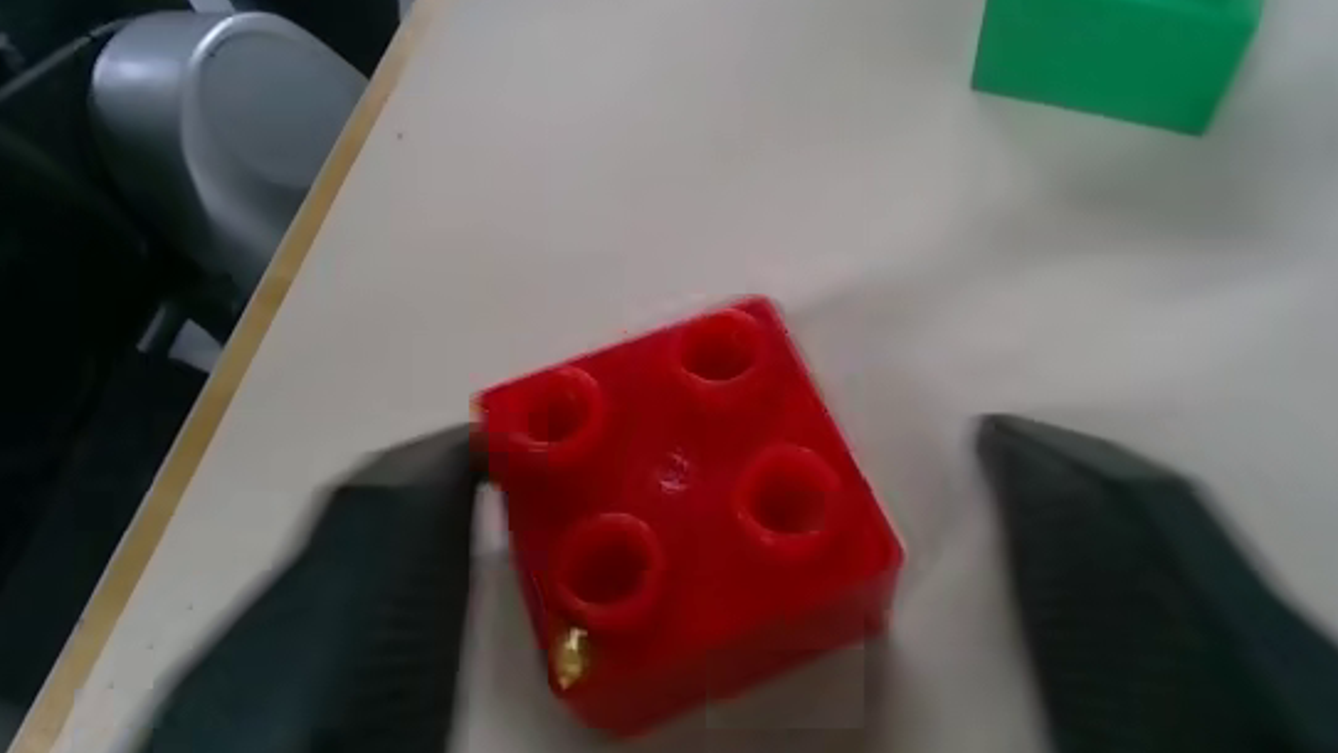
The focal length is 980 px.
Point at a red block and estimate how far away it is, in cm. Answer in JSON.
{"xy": [702, 534], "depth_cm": 8.6}
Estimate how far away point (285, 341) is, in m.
0.127
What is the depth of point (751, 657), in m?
0.088
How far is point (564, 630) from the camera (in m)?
0.082
